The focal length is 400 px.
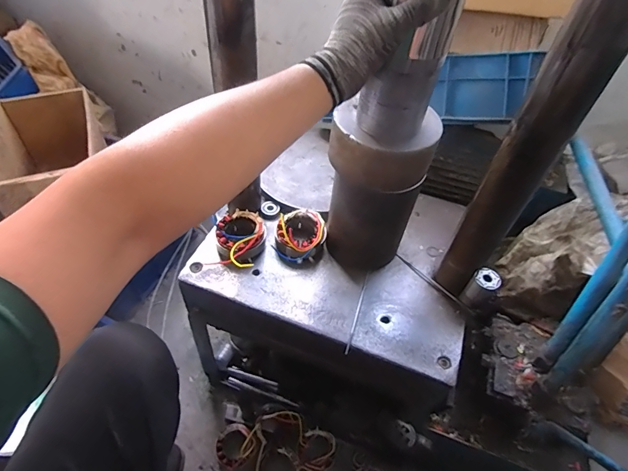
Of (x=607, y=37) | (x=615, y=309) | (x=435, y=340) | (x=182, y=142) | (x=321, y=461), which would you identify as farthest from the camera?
(x=321, y=461)

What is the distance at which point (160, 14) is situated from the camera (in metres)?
1.175

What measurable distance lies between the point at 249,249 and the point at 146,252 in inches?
14.26

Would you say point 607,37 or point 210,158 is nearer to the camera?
point 210,158

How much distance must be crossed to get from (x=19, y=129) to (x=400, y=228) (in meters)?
0.891

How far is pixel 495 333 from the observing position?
73.7cm

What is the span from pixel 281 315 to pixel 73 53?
1.284m

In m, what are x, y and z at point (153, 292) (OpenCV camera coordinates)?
(-0.459, 0.162, 1.123)

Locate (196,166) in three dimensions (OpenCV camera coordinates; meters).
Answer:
(-0.094, -0.055, 0.315)

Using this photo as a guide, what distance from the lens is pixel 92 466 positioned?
19.59 inches

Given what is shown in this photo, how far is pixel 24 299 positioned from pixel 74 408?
36.4cm

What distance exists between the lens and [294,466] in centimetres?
84.1

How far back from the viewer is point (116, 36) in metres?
1.261

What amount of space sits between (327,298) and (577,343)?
361 mm

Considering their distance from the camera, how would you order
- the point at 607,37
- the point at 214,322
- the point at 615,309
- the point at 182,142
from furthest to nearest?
1. the point at 214,322
2. the point at 615,309
3. the point at 607,37
4. the point at 182,142

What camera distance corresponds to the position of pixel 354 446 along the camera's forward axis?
0.907m

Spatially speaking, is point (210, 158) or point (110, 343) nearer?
point (210, 158)

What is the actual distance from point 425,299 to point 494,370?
173mm

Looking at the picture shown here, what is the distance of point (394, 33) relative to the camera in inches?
15.46

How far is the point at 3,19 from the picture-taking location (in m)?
1.259

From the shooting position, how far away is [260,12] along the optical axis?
41.80 inches

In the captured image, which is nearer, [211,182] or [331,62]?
[211,182]

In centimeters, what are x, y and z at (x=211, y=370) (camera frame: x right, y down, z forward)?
(-23.1, 30.3, 89.2)
